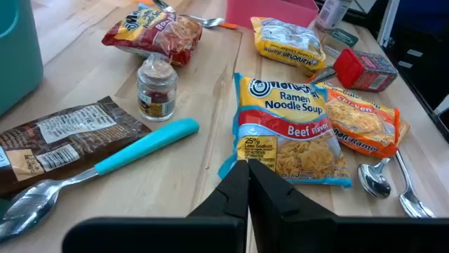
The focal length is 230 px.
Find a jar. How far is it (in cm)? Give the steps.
Pixel: (156, 73)
Edges: (137, 87), (175, 87)
Apparent span = 175 - 137 = 38 px
Physical span ~ 3.7 cm
Depth = focal length * physical span / apparent span = 230 * 3.7 / 38 = 22.4 cm
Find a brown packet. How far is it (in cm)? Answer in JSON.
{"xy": [55, 146], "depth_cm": 18.4}
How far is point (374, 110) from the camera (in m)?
0.301
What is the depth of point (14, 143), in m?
0.172
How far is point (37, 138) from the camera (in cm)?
18.3
